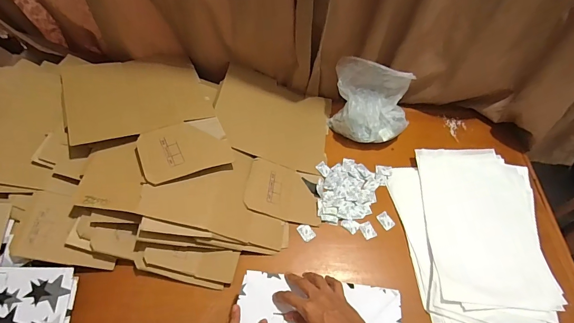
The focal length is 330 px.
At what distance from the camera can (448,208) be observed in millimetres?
805

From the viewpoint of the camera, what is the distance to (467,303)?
66.2 cm

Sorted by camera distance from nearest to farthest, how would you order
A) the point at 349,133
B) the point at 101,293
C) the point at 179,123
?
the point at 101,293
the point at 179,123
the point at 349,133

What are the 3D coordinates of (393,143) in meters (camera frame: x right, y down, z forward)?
(0.292, -0.049, 0.915)

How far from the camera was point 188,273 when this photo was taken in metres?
0.68

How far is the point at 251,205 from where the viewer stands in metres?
0.75

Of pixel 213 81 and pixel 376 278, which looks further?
pixel 213 81

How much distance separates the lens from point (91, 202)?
0.67m

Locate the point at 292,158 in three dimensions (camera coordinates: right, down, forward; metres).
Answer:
(0.014, -0.007, 0.844)

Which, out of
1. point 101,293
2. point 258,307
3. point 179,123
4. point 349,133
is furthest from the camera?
point 349,133

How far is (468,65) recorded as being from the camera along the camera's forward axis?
844 millimetres

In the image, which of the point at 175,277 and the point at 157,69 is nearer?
the point at 175,277

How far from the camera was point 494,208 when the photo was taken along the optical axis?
81.2cm

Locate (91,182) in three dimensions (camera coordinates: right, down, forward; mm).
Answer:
(-410, 44, 697)

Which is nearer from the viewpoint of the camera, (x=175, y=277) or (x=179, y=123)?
(x=175, y=277)

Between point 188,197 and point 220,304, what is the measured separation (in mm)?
227

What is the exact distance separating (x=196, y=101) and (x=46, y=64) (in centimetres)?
41.6

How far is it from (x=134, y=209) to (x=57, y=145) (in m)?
0.25

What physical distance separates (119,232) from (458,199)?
0.78 m

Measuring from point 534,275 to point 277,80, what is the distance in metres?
0.77

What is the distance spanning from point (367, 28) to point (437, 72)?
23.7 cm

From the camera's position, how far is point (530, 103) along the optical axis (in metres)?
0.84

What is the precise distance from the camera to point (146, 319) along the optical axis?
0.65 metres
